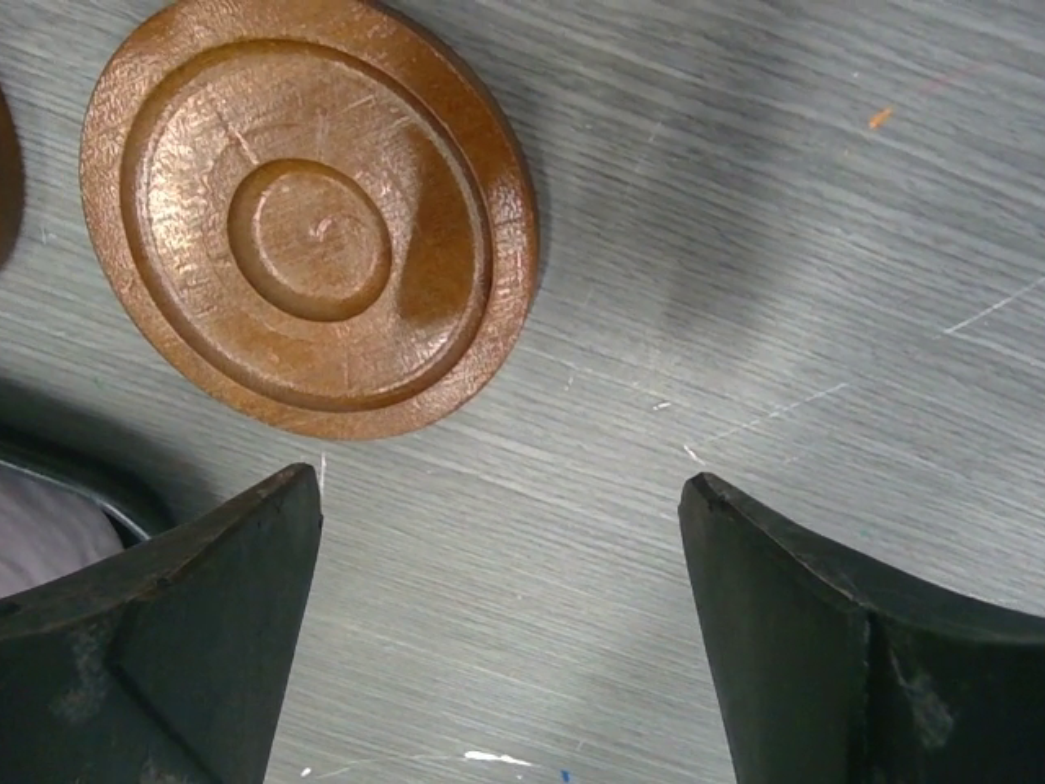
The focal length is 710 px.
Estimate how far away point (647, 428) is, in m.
0.193
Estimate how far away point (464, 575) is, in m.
0.232
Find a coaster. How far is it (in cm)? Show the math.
Position in the image: (306, 180)
Opposite edges: (87, 219), (536, 219)
Apparent size = 536 - 87 = 449 px
Real size ≈ 10.8 cm
Depth = focal length * real size / apparent size = 710 * 10.8 / 449 = 17.1 cm
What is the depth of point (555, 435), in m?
0.197
